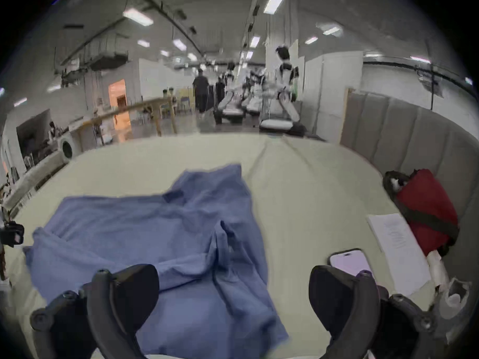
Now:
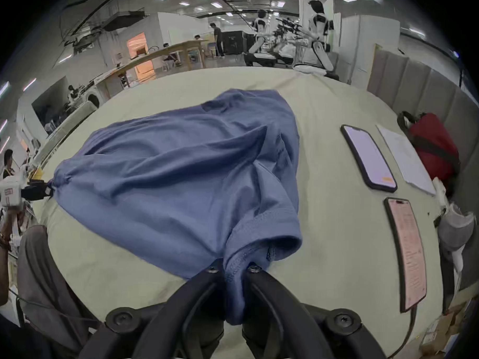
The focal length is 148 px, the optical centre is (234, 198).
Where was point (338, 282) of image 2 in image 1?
out of view
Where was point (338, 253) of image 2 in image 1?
out of view
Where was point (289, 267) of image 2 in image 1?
out of view
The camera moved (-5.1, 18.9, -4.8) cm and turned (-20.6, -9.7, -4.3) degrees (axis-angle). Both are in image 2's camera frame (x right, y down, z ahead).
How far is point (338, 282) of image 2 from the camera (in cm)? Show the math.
In image 1: out of view, so can't triangulate
Depth by eye ≈ 10.5 cm
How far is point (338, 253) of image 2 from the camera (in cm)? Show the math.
In image 1: out of view, so can't triangulate
Depth by eye ≈ 12.0 cm
